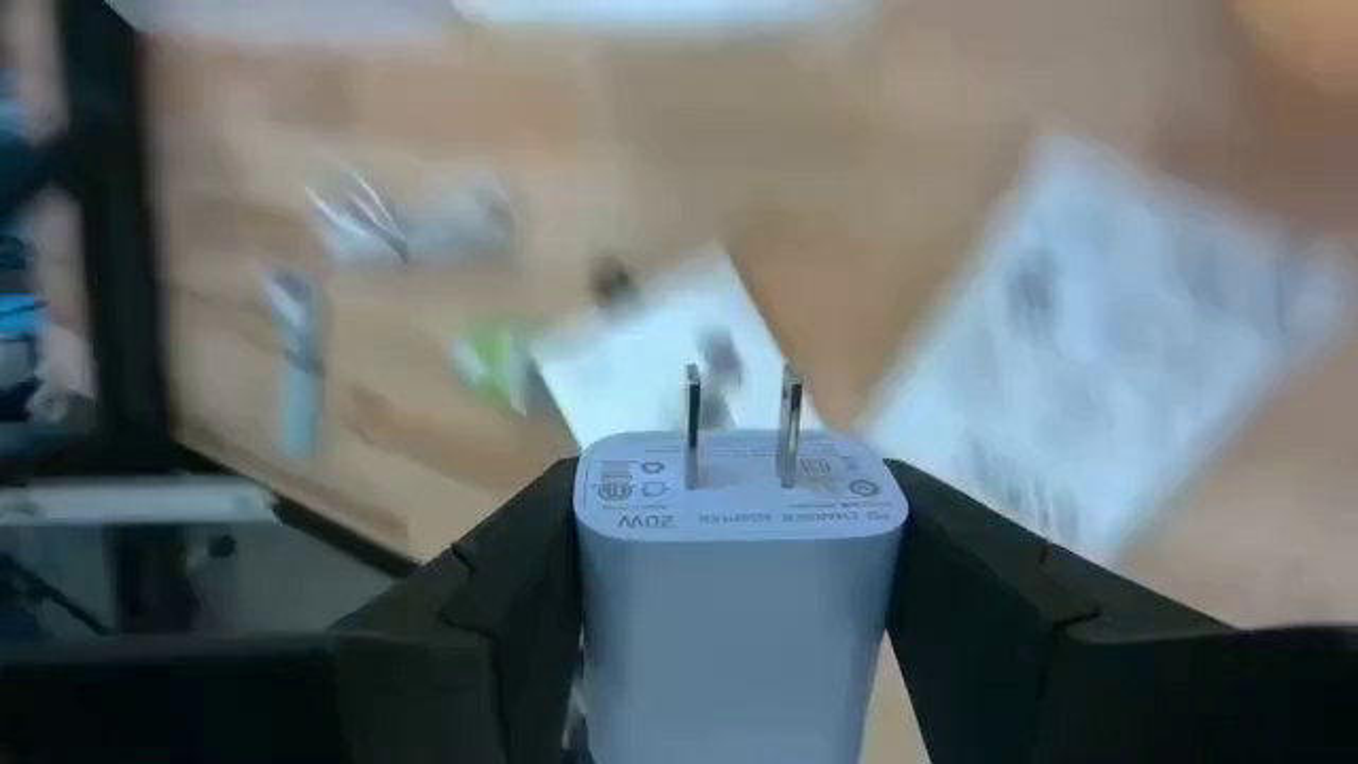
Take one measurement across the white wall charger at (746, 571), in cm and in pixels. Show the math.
Physical span ≈ 3.7 cm
Edges: (582, 571), (892, 571)
Span in the image = 892 - 582 = 310 px
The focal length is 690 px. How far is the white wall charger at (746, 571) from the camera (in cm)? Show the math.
Depth = focal length · physical span / span in the image = 690 · 3.7 / 310 = 8.2 cm
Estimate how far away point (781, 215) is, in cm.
26.4
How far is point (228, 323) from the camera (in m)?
0.45
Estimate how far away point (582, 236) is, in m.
0.31
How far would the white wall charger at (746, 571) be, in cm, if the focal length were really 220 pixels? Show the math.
Depth = focal length · physical span / span in the image = 220 · 3.7 / 310 = 2.6 cm
